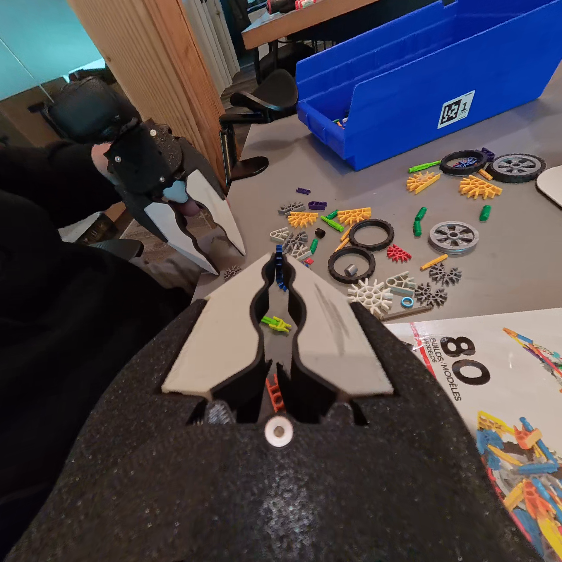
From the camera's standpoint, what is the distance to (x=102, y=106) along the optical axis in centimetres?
15.9

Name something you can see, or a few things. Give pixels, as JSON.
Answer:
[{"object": "blue connector", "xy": [279, 270]}]

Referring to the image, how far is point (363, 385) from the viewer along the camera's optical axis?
0.214 feet

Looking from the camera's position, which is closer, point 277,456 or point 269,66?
point 277,456

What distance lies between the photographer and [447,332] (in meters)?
0.16

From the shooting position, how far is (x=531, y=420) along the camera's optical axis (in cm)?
12.9

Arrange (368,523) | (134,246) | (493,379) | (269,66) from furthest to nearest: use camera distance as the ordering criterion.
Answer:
(269,66), (134,246), (493,379), (368,523)

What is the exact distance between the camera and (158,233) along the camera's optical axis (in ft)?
0.83

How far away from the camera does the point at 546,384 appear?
0.449 ft

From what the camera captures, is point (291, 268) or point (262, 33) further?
point (262, 33)

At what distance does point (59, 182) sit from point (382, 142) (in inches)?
17.21

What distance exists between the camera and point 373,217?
10.65 inches

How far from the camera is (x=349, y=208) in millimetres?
291

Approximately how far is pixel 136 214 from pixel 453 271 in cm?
30.8

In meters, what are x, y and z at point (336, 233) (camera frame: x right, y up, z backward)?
(0.064, 0.055, -0.271)

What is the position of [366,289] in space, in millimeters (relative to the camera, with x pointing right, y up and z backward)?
(76, -8, -209)

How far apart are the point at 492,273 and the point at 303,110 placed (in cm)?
36.8

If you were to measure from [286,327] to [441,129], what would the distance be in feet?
1.11
